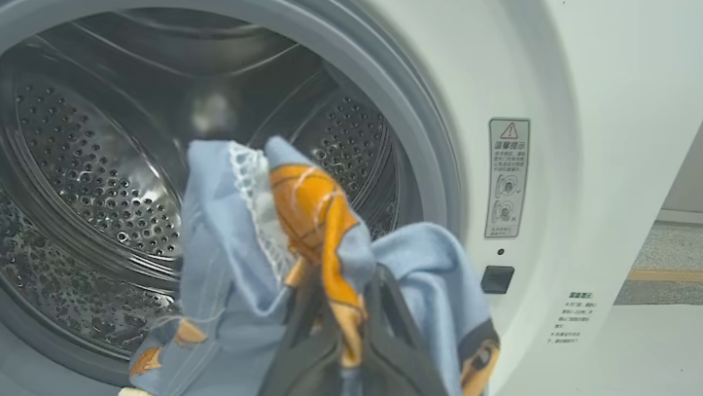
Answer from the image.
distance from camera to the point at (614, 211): 314 millimeters
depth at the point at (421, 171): 287 millimeters
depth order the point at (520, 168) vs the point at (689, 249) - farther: The point at (689, 249)
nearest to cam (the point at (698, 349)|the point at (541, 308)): The point at (541, 308)
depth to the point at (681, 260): 1302 millimeters
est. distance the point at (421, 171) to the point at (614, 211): 139 millimeters
